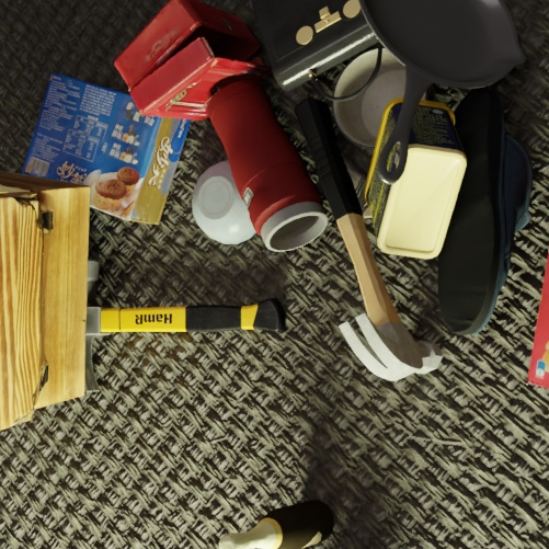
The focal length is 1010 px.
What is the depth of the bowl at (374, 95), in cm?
112.8
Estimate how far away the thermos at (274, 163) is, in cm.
117.8
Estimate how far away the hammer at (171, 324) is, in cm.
125.2
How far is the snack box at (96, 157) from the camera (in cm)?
132.6
